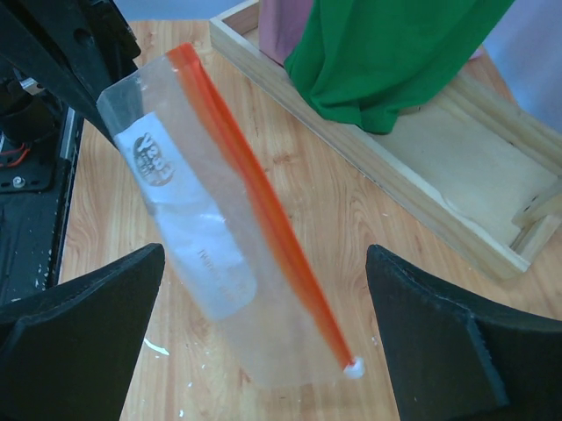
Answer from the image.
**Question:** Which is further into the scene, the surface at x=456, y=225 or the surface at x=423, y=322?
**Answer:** The surface at x=456, y=225.

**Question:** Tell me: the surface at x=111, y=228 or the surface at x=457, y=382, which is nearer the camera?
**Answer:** The surface at x=457, y=382.

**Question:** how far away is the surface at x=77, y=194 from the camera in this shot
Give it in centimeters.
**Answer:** About 44.0 centimetres.

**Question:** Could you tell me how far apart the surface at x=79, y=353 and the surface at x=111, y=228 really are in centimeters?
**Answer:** About 36.9 centimetres.

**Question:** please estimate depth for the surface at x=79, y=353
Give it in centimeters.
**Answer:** About 8.8 centimetres.

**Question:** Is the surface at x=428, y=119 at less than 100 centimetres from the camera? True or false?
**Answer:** True.

